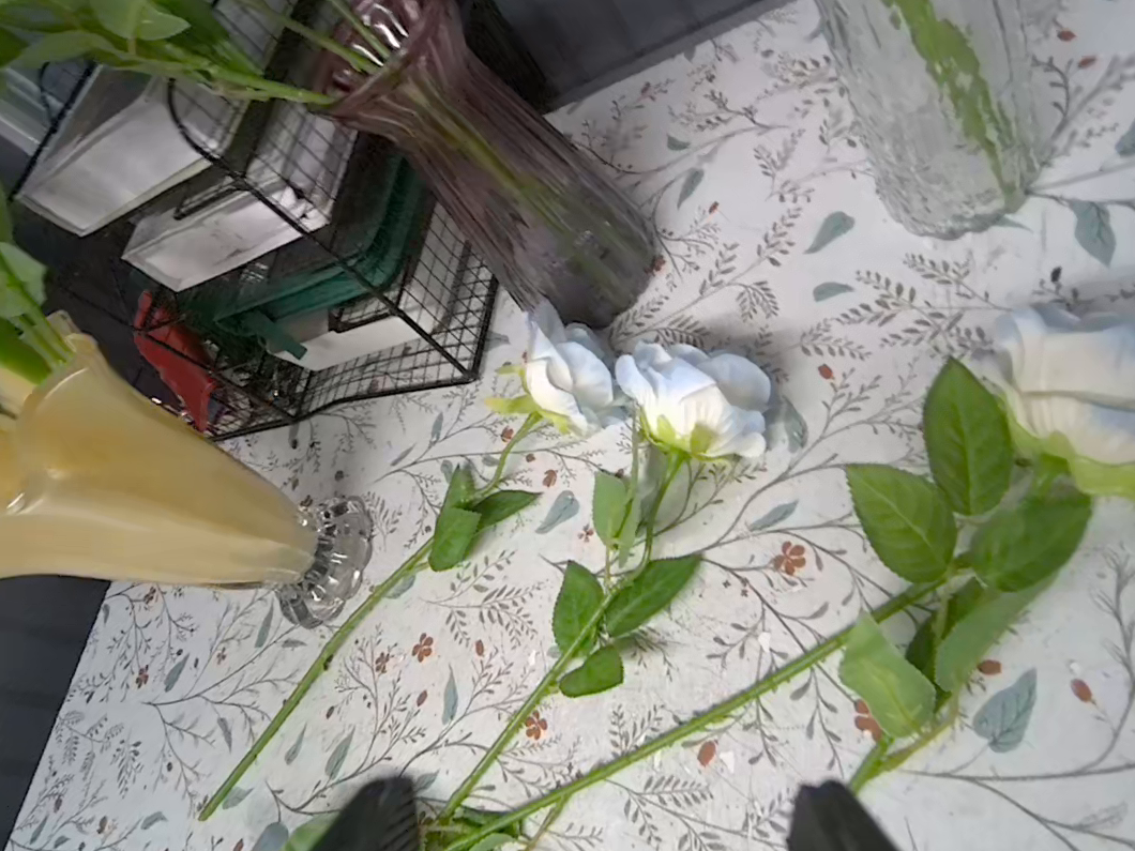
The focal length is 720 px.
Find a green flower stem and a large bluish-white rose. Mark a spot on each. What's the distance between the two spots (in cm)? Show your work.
Green flower stem: at (408, 568), depth ≈ 48.5 cm
Large bluish-white rose: at (700, 395), depth ≈ 36.1 cm
Gap across the image ≈ 21.0 cm
Depth gap = 48.5 - 36.1 = 12.4 cm
Straight-line distance = sqrt(gap across the image^2 + depth gap^2) = sqrt(21.0^2 + 12.4^2) = 24.4 cm
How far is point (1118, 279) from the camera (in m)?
0.324
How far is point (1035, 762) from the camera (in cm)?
27.0
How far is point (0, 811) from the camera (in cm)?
66.7
